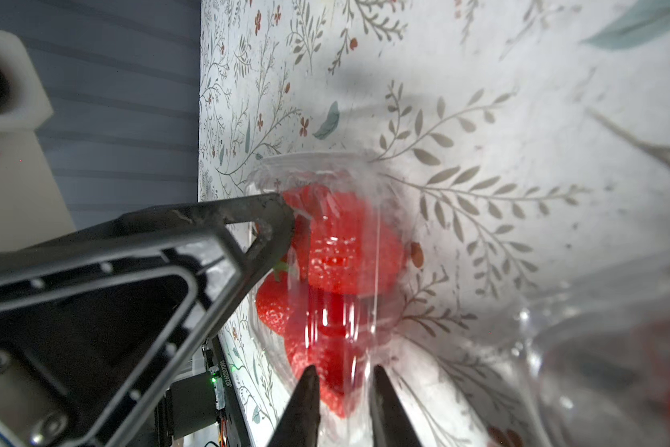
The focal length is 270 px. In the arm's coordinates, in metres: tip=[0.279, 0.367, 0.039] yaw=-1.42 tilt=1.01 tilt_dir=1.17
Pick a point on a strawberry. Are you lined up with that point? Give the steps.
Strawberry: pixel (347, 228)
Where the gripper would land if lowered straight down: (353, 378)
Error right in the picture: about 0.000 m
Error up in the picture: about 0.051 m
Picture right, in the arm's axes = (cos(yaw), sin(yaw)) = (cos(-1.42), sin(-1.42)) = (0.150, -0.989)
Picture up, in the arm's axes = (-sin(yaw), cos(yaw)) = (0.989, 0.150)
Move = error right * picture right + error up * picture up = 0.000 * (0.150, -0.989) + 0.051 * (0.989, 0.150) = (0.050, 0.008) m
Target = tip + move = (0.279, 0.367) + (0.050, 0.008) = (0.329, 0.375) m
Distance to move = sqrt(0.050^2 + 0.008^2) = 0.051 m
Lined up (within 0.02 m)? 0.051 >= 0.02, so no
